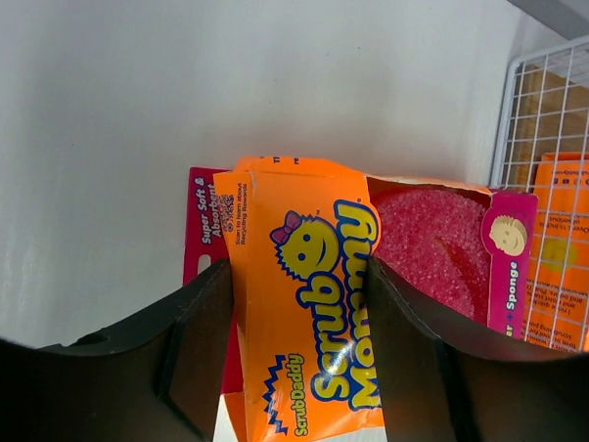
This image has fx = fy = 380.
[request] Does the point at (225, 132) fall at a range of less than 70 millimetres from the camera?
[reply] no
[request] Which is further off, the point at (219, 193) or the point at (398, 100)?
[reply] the point at (398, 100)
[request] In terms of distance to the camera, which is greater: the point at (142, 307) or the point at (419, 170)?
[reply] the point at (419, 170)
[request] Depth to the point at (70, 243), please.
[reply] 139 millimetres
